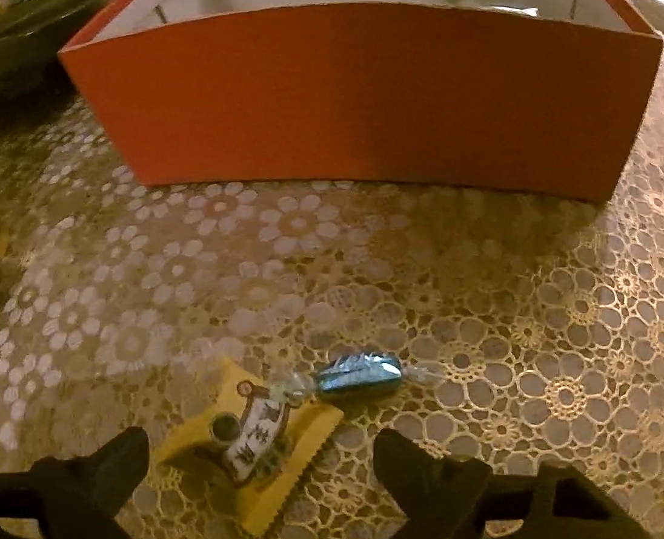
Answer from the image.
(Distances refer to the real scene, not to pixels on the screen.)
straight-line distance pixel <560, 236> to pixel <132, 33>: 22.6 centimeters
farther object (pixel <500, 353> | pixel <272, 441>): pixel <500, 353>
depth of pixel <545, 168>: 21.0 centimeters
